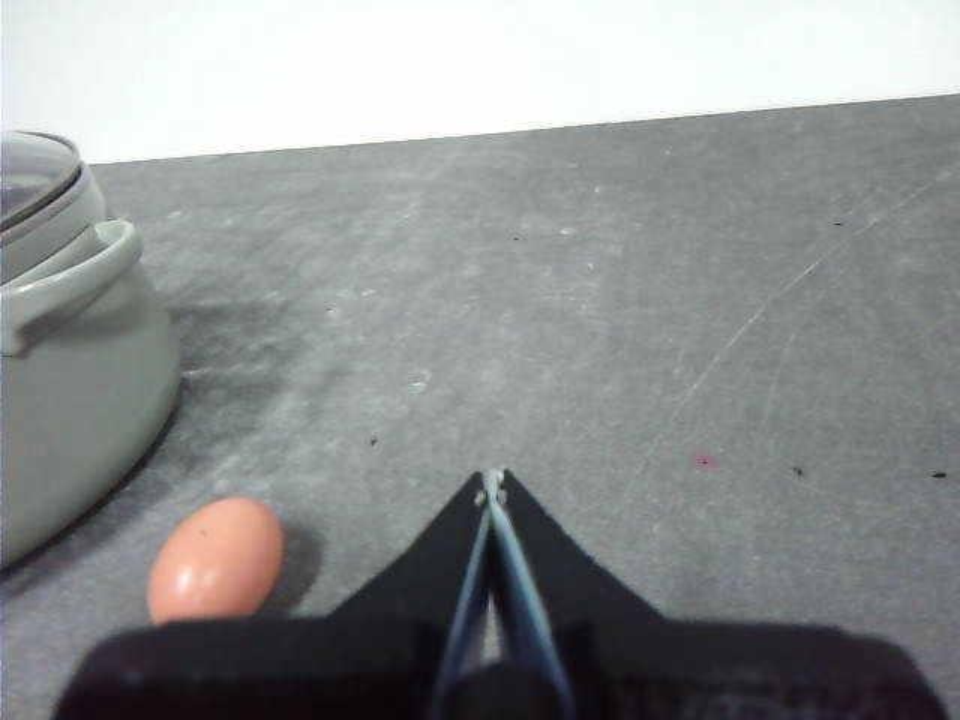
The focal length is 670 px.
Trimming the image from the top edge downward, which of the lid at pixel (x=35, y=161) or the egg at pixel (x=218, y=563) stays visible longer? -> the egg
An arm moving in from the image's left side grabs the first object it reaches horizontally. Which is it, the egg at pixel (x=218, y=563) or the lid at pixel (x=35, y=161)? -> the lid
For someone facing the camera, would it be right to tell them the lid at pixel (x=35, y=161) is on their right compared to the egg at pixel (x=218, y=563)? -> yes
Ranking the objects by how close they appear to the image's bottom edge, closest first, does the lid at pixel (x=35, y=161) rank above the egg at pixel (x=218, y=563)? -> no
